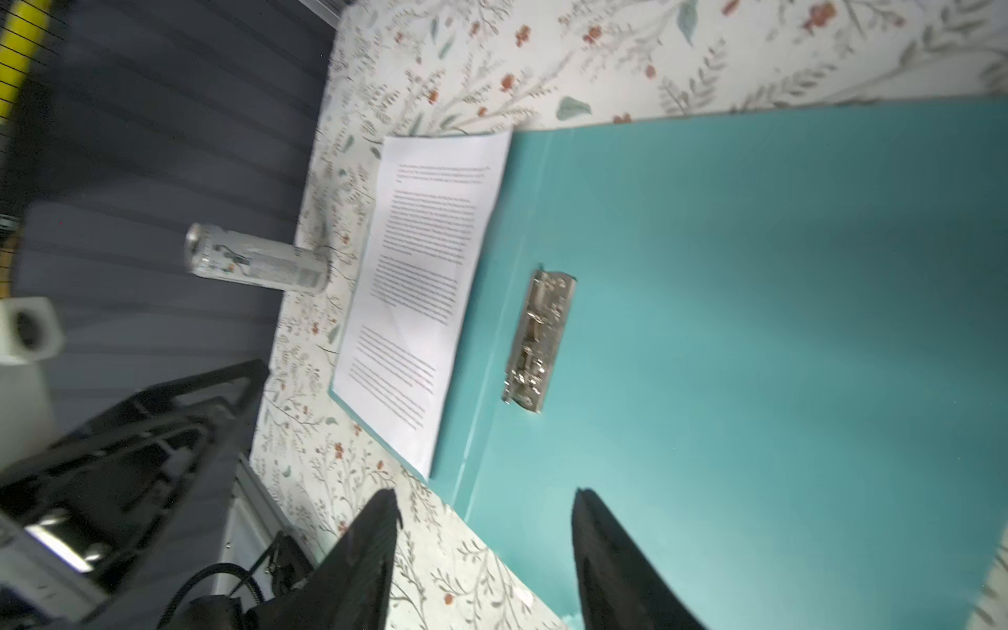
A curtain drawn sideways across the camera's view hides the teal folder located at (775, 410) sooner than the metal clip located at (551, 287). Was it drawn from the right or left?
1. right 2. left
Answer:
1
If the teal folder located at (775, 410) and the metal clip located at (551, 287) are sorted by x with reverse=True, which ends up last, the metal clip located at (551, 287) or the teal folder located at (775, 410)?
1. the metal clip 2. the teal folder
Answer:
1
Suppose one were moved onto the camera's line of sight to the other, both keeping their distances. Which of the can located at (226, 254) or the teal folder located at (775, 410) would be blocked?
1. the can 2. the teal folder
Answer:
1
Which image half, right or left, should the arm drop a lid in so it shares a side with the can located at (226, 254)?
1. left 2. right
Answer:
1
